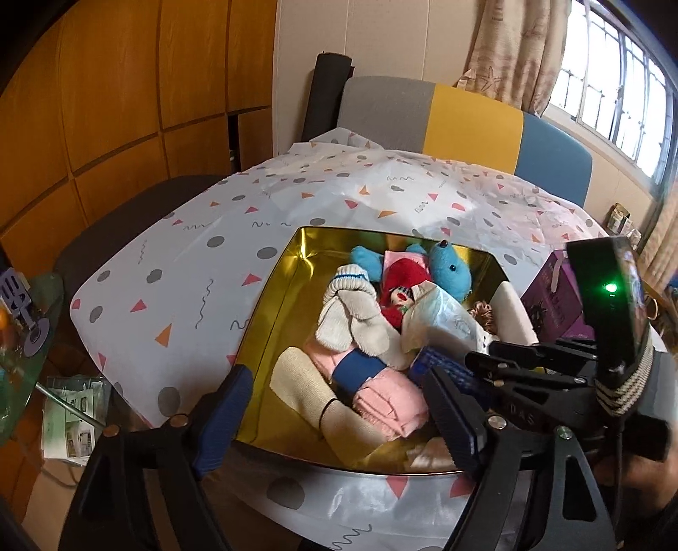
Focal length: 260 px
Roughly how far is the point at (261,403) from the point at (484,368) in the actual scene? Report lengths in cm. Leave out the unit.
19.1
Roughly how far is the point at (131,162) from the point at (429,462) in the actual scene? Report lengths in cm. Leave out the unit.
106.0
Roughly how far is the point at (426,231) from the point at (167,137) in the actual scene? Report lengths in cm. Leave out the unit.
97.0
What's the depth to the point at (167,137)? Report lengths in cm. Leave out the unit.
69.3
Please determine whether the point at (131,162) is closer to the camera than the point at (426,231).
No
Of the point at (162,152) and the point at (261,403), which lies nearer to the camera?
point at (261,403)
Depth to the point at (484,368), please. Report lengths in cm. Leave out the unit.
16.4
